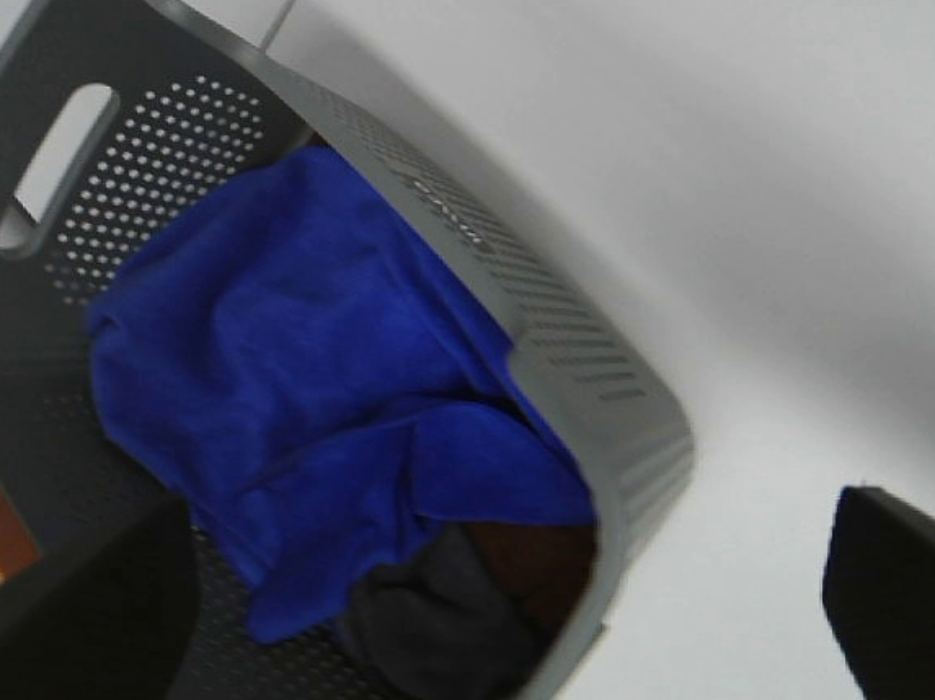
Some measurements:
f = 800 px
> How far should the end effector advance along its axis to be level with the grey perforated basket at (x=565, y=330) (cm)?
About 24.6 cm along the axis.
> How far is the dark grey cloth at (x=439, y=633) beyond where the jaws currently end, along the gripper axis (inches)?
The dark grey cloth at (x=439, y=633): 9.6 in.
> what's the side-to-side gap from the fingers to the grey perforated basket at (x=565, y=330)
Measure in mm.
29 mm to the right to line up with the grey perforated basket at (x=565, y=330).
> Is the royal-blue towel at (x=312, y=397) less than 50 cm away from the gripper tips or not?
Yep.
